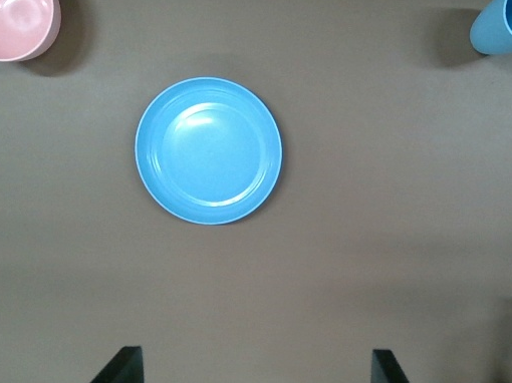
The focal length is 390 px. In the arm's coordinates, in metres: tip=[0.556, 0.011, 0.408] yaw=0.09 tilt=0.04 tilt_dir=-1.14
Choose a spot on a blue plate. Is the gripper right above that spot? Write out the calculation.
Blue plate: pixel (207, 144)
Where the gripper would land: (273, 215)
Gap right in the image ≈ -0.089 m
Gap up in the image ≈ 0.103 m
Image right, in the arm's axes = (cos(yaw), sin(yaw)) = (cos(0.09), sin(0.09)) = (0.996, 0.090)
Image up, in the arm's axes = (-sin(yaw), cos(yaw)) = (-0.090, 0.996)
Move = gap right × image right + gap up × image up = -0.089 × (0.996, 0.090) + 0.103 × (-0.090, 0.996) = (-0.098, 0.095) m
New position = tip + move = (0.556, 0.011) + (-0.098, 0.095) = (0.458, 0.106) m
Distance to move = √((-0.098)² + 0.095²) = 0.136 m
Lined up (within 0.02 m)? 0.136 ≥ 0.02, so no
